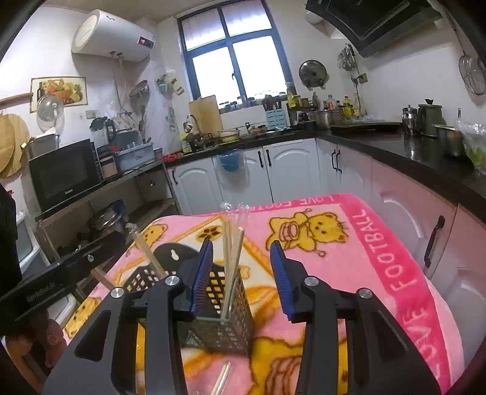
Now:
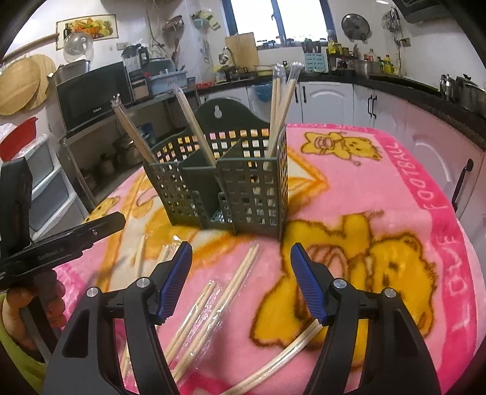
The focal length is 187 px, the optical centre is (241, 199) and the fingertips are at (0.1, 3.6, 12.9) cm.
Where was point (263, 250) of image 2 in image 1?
[235, 366]
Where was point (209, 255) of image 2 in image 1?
[191, 370]
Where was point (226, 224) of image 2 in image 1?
[201, 346]
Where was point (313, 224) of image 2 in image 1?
[276, 341]
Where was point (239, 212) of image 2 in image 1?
[209, 341]
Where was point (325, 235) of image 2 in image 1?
[288, 349]
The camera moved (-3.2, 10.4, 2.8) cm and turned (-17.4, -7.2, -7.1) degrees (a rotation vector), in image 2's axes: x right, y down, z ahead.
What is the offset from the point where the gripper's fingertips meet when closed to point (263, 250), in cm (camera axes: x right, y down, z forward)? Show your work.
In image 1: (235, 366)
Lens distortion: too large to triangulate
Depth ≈ 21.3 cm
Right of the camera ≈ 2.6 cm
Down from the camera ≈ 6.0 cm
Offset = (right, down, depth) - fingertips = (2.6, 6.0, 21.3) - (0.1, 3.6, 12.9) = (2.5, 2.4, 8.4) cm
If I closed now, would that point be between the fingertips? no
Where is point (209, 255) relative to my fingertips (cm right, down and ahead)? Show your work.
In image 1: (191, 370)
Lens distortion: too large to triangulate
Depth ≈ 22.1 cm
Right of the camera ≈ -4.0 cm
Down from the camera ≈ 6.8 cm
Offset = (right, down, depth) - fingertips = (-4.0, 6.8, 22.1) - (0.1, 3.6, 12.9) = (-4.1, 3.2, 9.2) cm
If I closed now, would that point be between the fingertips? no
